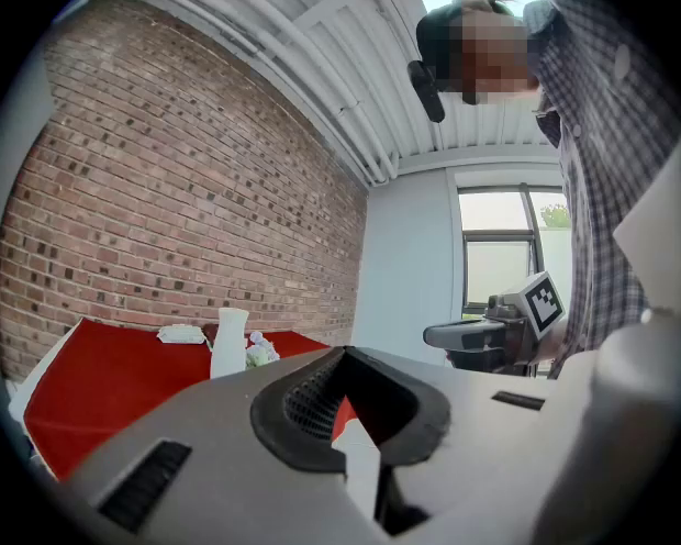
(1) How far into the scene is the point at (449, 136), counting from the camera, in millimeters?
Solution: 1343 millimeters
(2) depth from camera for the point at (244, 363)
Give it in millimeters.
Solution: 367 millimeters
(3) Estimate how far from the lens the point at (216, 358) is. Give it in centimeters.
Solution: 32.3 centimeters
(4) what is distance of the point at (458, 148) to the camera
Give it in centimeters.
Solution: 143.6 centimeters
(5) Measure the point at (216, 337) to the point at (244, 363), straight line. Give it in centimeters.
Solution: 9.6 centimeters
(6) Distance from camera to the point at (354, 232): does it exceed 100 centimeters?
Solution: yes
